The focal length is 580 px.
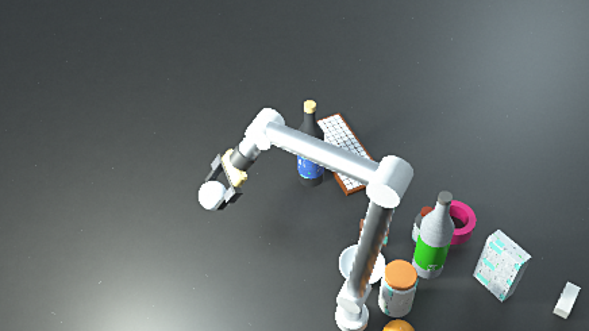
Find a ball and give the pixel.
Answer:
(211, 193)

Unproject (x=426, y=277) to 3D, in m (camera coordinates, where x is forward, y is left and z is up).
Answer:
(1.517, -0.335, -0.286)

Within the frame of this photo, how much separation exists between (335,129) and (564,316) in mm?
809

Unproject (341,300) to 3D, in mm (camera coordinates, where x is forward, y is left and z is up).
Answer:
(1335, -105, -306)

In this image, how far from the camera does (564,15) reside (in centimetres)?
218.7

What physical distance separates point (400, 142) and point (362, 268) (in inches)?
27.63

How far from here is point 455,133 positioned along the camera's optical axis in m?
1.836

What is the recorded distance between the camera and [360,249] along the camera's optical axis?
1164 millimetres

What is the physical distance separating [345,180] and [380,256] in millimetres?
271

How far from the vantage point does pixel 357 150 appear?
1.786m

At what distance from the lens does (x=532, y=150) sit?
5.842 ft

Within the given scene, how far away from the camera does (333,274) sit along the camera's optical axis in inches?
60.40

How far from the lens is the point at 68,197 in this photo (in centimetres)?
172.4

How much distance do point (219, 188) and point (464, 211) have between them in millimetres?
685

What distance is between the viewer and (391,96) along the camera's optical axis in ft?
6.398
